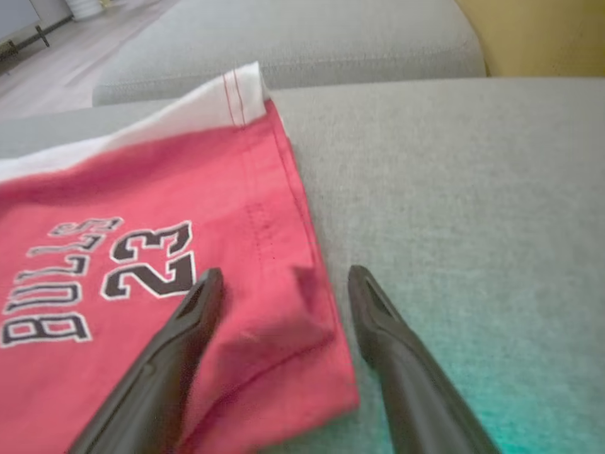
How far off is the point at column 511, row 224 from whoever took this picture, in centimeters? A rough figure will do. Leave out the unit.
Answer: 12
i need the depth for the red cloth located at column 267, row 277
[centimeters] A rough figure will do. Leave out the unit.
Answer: 10
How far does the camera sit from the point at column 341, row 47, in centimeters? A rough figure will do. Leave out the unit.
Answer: 38
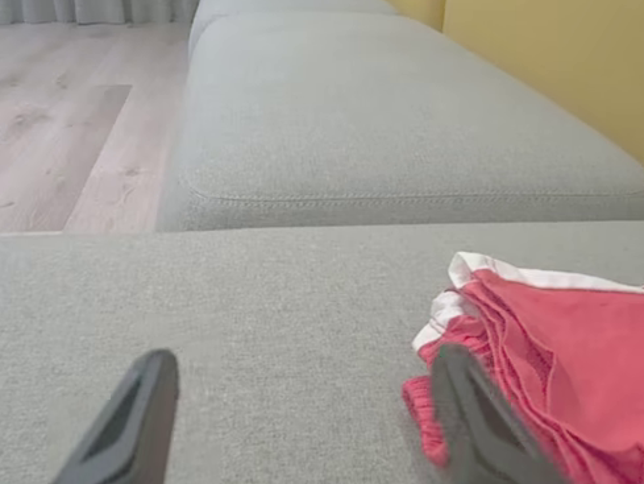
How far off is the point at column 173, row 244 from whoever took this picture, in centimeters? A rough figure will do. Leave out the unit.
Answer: 48
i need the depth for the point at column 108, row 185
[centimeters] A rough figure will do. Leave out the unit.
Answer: 155
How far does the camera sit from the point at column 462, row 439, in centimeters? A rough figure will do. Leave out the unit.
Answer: 9
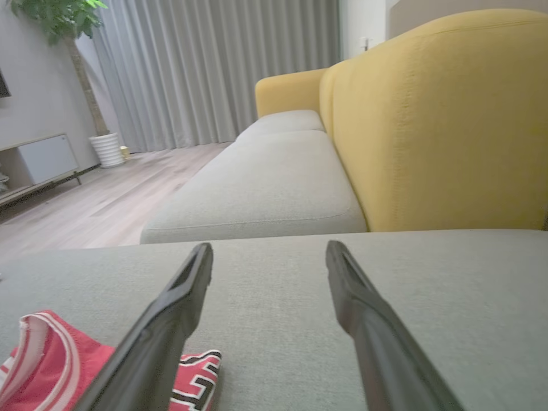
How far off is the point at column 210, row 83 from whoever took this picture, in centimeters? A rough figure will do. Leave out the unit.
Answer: 365
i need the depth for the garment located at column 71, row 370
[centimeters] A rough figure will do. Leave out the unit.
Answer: 21
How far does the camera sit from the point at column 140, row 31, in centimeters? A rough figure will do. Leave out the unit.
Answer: 350
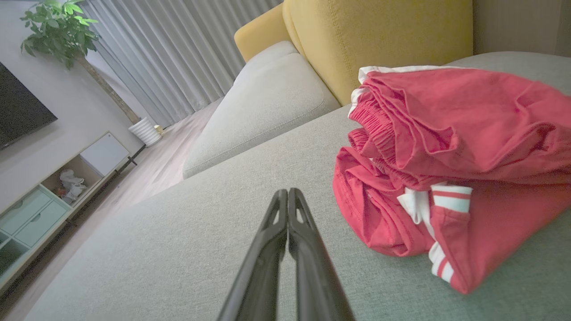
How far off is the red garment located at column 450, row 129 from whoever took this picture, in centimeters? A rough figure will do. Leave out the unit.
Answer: 14
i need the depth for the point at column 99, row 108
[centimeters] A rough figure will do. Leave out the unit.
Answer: 289
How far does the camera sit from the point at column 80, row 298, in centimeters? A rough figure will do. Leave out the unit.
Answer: 34
